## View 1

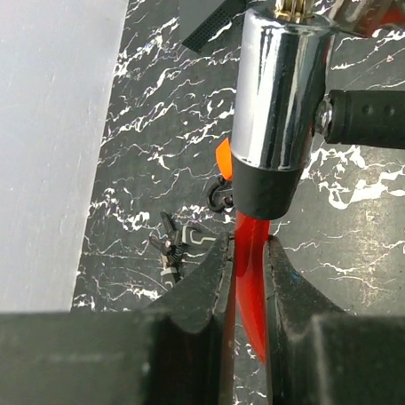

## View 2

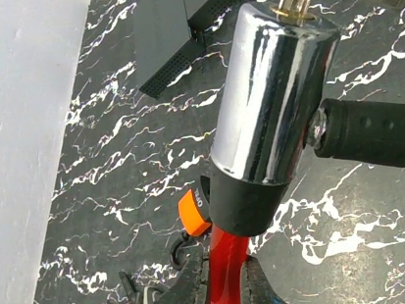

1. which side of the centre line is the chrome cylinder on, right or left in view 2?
Right.
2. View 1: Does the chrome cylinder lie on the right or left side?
Right.
